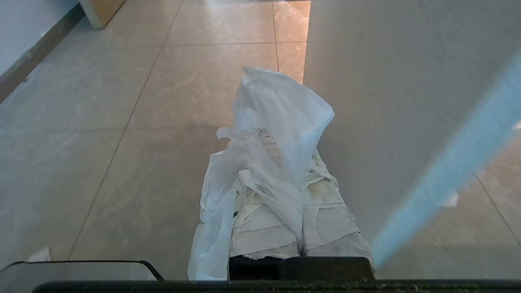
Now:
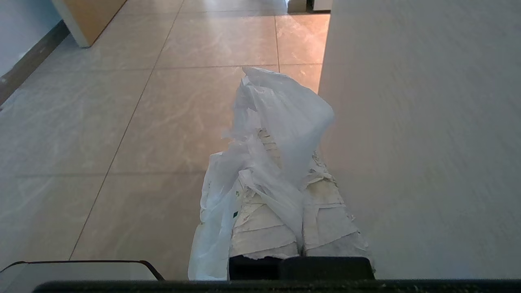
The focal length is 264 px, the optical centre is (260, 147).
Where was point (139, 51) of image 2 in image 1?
[148, 31]
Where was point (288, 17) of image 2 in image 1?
[284, 2]
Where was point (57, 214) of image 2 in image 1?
[84, 159]
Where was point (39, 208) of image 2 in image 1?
[68, 155]
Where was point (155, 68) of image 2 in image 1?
[164, 45]
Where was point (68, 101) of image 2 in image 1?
[86, 73]
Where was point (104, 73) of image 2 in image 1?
[117, 50]
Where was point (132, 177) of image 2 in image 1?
[147, 131]
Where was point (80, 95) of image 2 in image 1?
[97, 68]
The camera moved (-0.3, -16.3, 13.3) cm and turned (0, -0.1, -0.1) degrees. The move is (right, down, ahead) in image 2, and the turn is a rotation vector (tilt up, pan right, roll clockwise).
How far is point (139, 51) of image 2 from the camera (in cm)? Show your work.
Match in image 1: (148, 31)
Lens distortion: small
With the camera's turn undone = (148, 31) rotated by (0, 0.1, 0.1) degrees = (149, 31)
Parallax in y = 31 - 51 = -20 px
Pixels from centre = 31 - 147 = -116 px
Depth = (focal length * move down - pixels from centre * move ahead) / parallax = (264 * (-16.3) - (-116) * 13.3) / (-20) = (-4303.2 - (-1542.8)) / (-20) = -2760.4 / (-20) = 138.0 cm
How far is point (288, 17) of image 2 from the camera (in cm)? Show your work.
Match in image 1: (284, 2)
Lens distortion: small
With the camera's turn undone = (284, 2) rotated by (0, 0.1, 0.1) degrees = (285, 2)
Parallax in y = 2 - 17 = -15 px
Pixels from centre = 2 - 147 = -145 px
Depth = (focal length * move down - pixels from centre * move ahead) / parallax = (264 * (-16.3) - (-145) * 13.3) / (-15) = (-4303.2 - (-1928.5)) / (-15) = -2374.7 / (-15) = 158.3 cm
